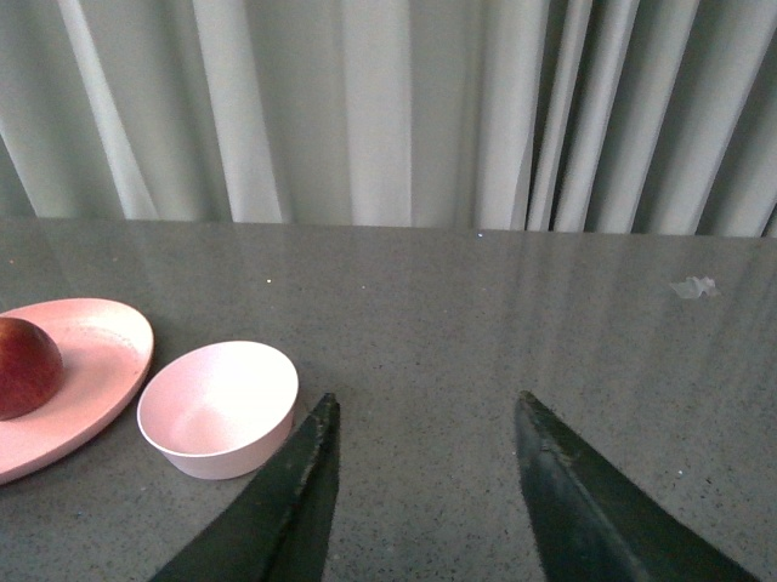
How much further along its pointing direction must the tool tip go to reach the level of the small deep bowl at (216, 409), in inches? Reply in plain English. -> Along the tool axis, the small deep bowl at (216, 409) sits beyond the tool tip by 9.1 in.
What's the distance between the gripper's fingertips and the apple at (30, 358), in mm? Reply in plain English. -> The straight-line distance between the gripper tips and the apple at (30, 358) is 419 mm.
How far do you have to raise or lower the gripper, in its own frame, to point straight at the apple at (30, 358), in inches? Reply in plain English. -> The up/down move of the end effector in its own frame that lines it up with the apple at (30, 358) is 6.7 in down.
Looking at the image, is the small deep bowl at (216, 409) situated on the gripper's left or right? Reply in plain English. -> Aligning the TCP with the small deep bowl at (216, 409) requires a shift to the left.
